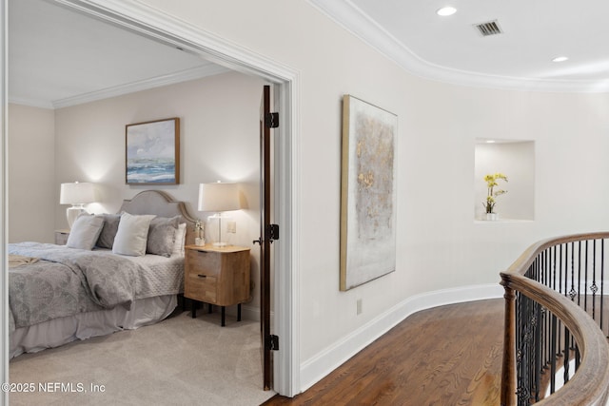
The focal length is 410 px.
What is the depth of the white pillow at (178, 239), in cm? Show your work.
Endpoints: (183, 223), (177, 256)
True span ≈ 38.4 cm
Span in pixels = √((183 - 177)² + (256 - 223)²) = 34 px
Depth = focal length · true span / span in pixels = 410 · 38.4 / 34 = 463.1 cm
